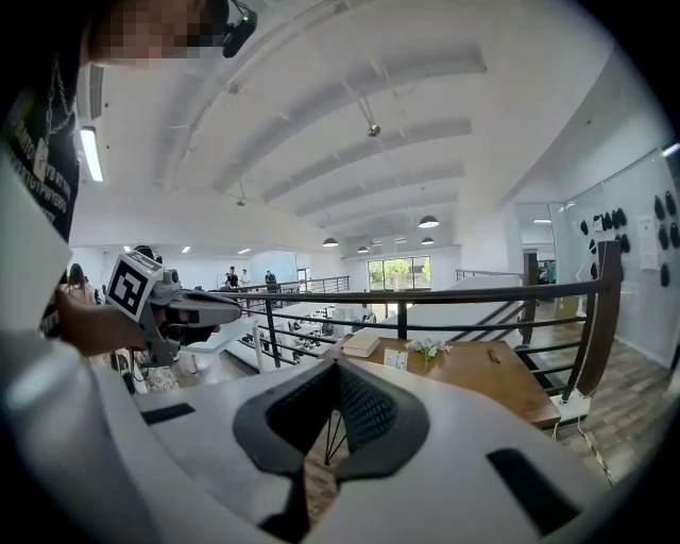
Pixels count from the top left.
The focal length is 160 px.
pixel (364, 275) z distance from camera:
23.2 feet
range to the card stand at (395, 359):
1.8 feet
pixel (275, 353) range from camera:
5.6 feet
measured depth of pixel (294, 151):
9.3 feet
depth reading for pixel (441, 154):
9.5 feet
est. distance the card stand at (395, 359) to pixel (364, 275):
21.6 feet
nearer item, pixel (367, 204) vs pixel (337, 173):
Pixel (337, 173)
pixel (266, 170) camera range:
10.7 feet
